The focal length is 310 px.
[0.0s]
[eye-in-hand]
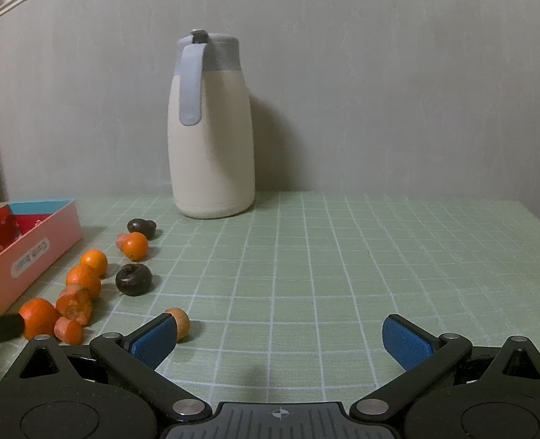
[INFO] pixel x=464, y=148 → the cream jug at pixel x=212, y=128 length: 18.7 inches.
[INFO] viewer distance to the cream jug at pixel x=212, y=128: 15.7 inches.
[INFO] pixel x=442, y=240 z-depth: 15.0 inches.
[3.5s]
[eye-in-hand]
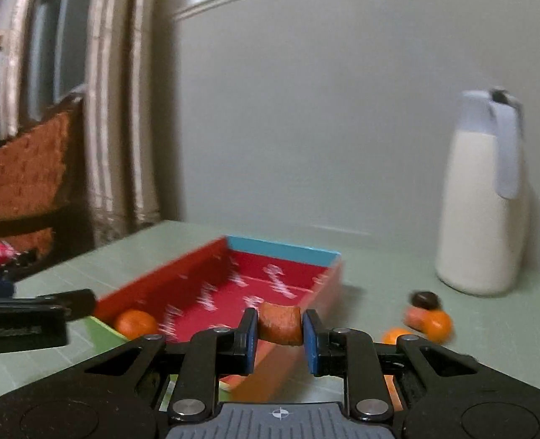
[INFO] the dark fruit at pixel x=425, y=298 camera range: 12.2 inches.
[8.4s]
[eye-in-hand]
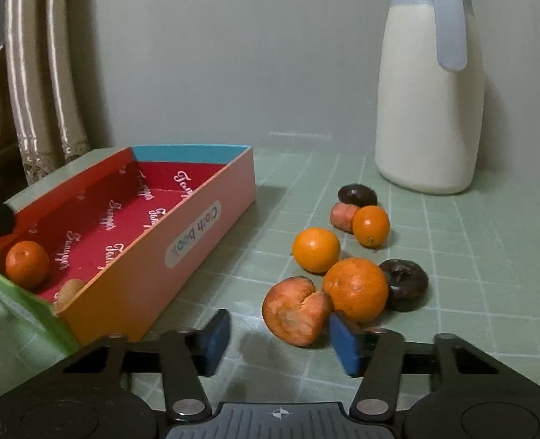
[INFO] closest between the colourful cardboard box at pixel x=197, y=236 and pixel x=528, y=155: The colourful cardboard box at pixel x=197, y=236.
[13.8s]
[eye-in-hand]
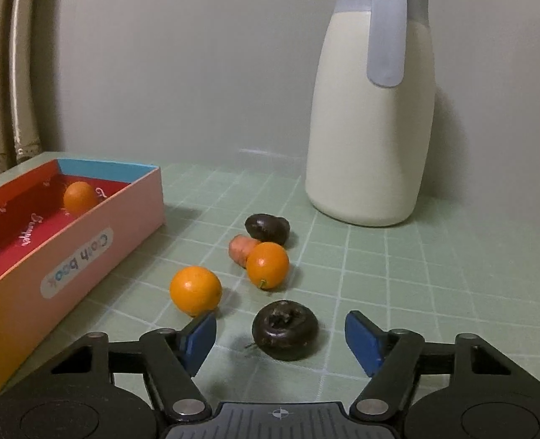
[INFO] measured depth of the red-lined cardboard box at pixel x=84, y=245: 7.6 inches.
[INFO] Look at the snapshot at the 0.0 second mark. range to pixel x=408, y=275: 12.1 inches.
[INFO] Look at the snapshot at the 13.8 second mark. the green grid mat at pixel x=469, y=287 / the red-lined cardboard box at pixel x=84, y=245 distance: 12.0 inches.
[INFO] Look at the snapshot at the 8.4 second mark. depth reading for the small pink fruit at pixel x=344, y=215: 10.1 inches.
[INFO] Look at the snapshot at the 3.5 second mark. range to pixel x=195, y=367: 2.8 inches.
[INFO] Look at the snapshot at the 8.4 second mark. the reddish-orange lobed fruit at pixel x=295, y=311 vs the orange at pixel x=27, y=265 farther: The orange.
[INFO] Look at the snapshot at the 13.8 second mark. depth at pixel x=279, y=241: 10.3 inches.
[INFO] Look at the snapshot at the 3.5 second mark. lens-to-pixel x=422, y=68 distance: 17.6 inches.
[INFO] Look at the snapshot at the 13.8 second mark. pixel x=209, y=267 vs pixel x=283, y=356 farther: Pixel x=209, y=267.
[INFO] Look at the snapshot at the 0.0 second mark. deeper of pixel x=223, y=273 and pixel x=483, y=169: Pixel x=483, y=169.
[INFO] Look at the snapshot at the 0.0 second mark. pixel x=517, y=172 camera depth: 20.6 inches.
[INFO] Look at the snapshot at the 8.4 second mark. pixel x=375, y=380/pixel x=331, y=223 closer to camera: Pixel x=375, y=380.
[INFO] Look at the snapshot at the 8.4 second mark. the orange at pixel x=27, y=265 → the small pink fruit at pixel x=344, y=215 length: 10.6 inches.
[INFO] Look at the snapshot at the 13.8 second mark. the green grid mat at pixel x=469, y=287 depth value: 8.9 inches.
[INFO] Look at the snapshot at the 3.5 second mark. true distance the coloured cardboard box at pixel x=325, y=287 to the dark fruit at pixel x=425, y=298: 4.7 inches.
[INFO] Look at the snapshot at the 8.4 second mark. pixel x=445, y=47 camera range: 8.2 inches.
